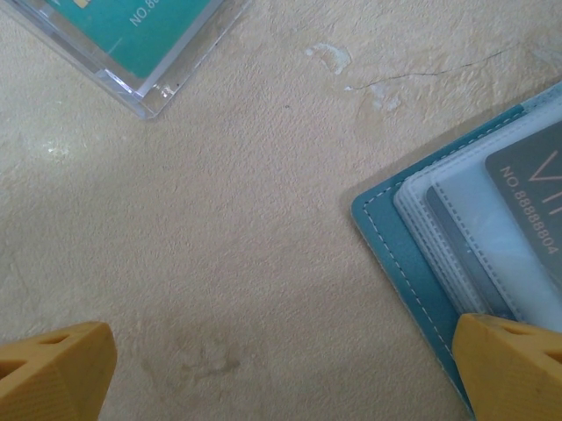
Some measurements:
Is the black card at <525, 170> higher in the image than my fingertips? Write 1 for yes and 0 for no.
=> 1
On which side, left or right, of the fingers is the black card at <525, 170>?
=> Right
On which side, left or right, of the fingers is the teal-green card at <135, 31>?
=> Left
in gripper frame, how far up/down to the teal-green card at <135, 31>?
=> Up by 0.075 m
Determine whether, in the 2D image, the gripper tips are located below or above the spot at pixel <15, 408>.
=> Above
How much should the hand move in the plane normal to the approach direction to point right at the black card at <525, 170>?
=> Right by 0.067 m, then up by 0.041 m
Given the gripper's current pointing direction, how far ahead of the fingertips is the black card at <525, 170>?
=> Approx. 0.019 m
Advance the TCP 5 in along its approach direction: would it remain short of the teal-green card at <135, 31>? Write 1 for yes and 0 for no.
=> 0
